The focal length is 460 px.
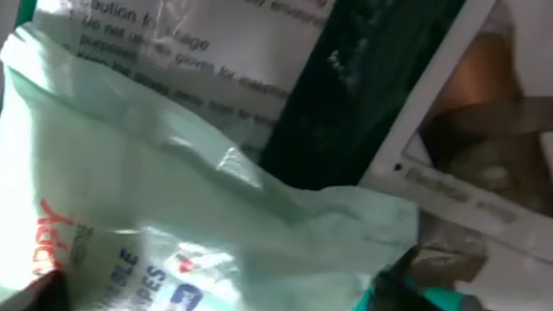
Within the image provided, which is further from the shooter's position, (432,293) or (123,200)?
(432,293)

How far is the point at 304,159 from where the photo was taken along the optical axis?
3.65 inches

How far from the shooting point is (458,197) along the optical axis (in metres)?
0.101

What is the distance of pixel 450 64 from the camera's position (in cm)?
8.9

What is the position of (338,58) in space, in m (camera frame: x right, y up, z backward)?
(0.011, 0.018, -0.085)

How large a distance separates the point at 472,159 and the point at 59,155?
0.264 ft

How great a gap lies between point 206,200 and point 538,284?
8.1 cm

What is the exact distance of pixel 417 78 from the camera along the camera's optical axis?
90 millimetres

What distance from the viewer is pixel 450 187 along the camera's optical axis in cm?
10.0

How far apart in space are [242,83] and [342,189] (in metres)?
0.030

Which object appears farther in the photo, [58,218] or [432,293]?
[432,293]

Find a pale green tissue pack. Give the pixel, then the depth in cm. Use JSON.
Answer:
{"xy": [176, 232], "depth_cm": 8.3}

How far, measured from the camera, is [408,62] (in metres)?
0.088

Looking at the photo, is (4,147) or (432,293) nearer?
(4,147)

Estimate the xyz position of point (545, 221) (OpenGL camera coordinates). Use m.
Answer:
(0.057, -0.014, -0.106)

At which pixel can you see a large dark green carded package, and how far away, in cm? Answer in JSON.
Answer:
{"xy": [443, 65], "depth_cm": 8.9}

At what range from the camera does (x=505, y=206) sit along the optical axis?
10.3 centimetres

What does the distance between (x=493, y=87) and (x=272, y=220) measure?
4.9 cm

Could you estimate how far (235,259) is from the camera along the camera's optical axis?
0.087 m
